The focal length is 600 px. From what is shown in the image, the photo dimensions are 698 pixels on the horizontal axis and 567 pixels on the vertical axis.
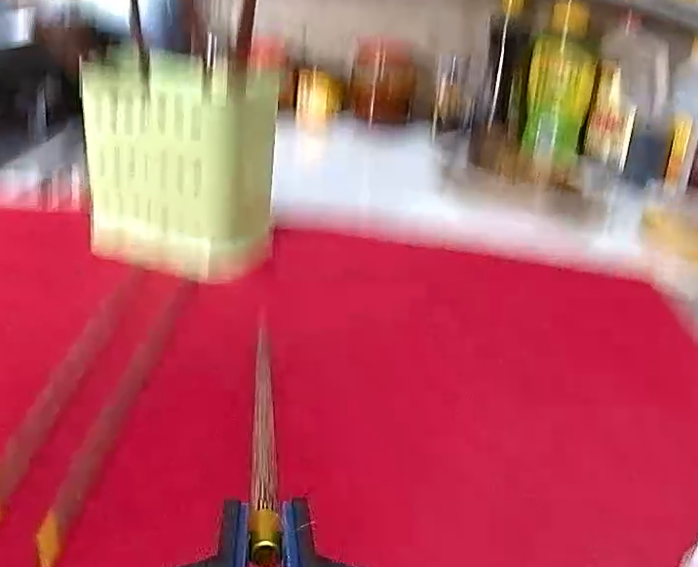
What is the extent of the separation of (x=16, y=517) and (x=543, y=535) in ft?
0.770

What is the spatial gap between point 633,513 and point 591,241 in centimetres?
38.2

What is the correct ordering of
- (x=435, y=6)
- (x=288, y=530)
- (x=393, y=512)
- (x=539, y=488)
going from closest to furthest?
(x=288, y=530) < (x=393, y=512) < (x=539, y=488) < (x=435, y=6)

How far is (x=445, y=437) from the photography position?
0.296m

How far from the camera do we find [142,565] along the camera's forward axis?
0.205 m

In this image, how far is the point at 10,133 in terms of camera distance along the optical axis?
71.6 cm

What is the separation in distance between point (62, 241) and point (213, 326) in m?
0.183

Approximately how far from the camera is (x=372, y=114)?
0.839 m

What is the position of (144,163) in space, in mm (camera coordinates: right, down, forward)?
(-144, -90, 411)

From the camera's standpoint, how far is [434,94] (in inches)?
34.66

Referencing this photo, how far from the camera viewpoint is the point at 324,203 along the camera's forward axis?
58.1 cm

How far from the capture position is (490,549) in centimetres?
23.5

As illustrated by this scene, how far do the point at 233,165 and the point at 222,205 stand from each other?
30mm

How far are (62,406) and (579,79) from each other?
0.797 metres

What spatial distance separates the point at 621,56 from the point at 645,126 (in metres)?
0.109

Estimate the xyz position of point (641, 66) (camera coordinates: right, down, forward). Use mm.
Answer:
(432, -325, 764)

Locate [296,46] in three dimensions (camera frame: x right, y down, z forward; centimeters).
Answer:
(-7.0, -36.8, 87.4)

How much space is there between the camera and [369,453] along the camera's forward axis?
280 mm

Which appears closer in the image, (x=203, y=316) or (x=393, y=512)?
(x=393, y=512)

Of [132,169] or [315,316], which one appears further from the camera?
[132,169]

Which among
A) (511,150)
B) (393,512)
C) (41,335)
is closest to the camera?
(393,512)

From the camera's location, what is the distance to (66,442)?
25.7cm

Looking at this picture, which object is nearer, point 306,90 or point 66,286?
point 66,286
